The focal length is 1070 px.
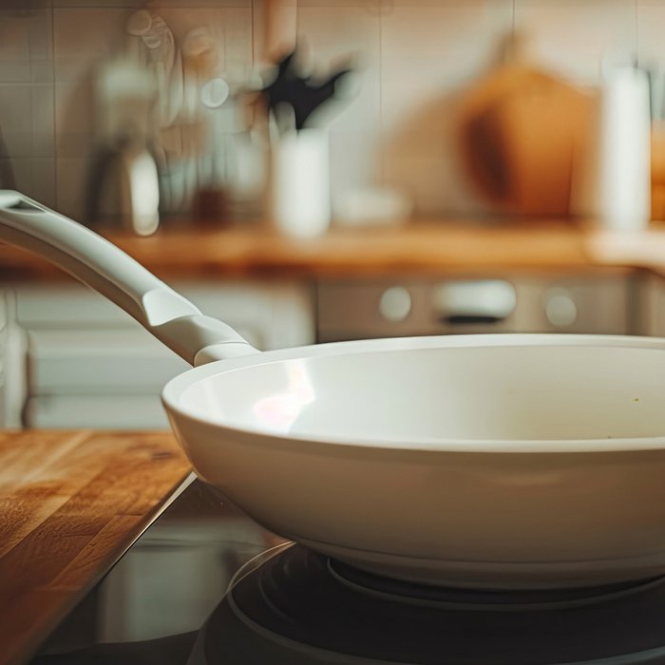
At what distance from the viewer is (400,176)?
2383mm

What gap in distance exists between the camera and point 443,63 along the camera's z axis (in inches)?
93.4

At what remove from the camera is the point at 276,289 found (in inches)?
66.7

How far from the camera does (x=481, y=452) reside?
0.85ft

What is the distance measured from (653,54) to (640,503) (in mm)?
2277

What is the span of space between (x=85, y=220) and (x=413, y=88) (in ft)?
2.55

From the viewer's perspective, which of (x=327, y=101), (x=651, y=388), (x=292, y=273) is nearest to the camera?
(x=651, y=388)

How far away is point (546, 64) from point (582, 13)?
0.13m

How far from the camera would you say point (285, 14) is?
2.34 metres

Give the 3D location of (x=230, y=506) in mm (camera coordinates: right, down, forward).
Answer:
(-44, 75, 456)

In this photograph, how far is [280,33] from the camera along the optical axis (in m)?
2.33

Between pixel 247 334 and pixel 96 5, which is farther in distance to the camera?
pixel 96 5

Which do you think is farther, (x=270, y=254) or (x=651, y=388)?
(x=270, y=254)

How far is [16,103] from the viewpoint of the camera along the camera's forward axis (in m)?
2.41

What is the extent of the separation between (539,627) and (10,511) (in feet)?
0.87

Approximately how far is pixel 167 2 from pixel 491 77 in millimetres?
733

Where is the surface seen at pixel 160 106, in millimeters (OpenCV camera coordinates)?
(-380, -497, 2348)

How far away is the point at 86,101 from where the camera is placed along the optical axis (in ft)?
7.83

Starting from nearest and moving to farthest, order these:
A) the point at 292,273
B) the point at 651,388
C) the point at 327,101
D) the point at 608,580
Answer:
the point at 608,580 < the point at 651,388 < the point at 292,273 < the point at 327,101

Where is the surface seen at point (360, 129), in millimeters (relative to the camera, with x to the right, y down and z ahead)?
(63, -453, 2381)

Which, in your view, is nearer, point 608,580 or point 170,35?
point 608,580

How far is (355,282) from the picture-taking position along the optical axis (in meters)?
1.70

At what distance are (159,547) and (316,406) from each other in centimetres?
10
